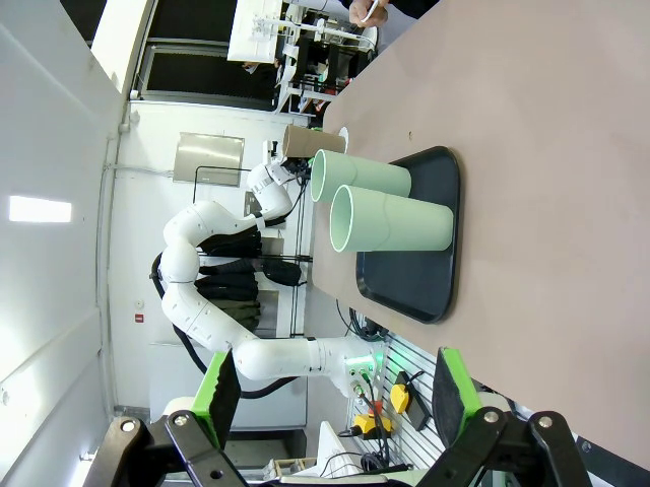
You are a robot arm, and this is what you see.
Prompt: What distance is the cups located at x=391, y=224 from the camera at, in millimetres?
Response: 454

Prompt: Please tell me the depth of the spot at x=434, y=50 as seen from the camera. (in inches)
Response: 21.3

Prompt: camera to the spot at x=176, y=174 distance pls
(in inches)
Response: 155.6

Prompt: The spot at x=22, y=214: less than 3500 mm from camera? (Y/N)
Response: Y

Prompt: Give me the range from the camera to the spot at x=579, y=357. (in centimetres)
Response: 28.2

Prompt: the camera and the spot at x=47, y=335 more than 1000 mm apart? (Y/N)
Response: Y

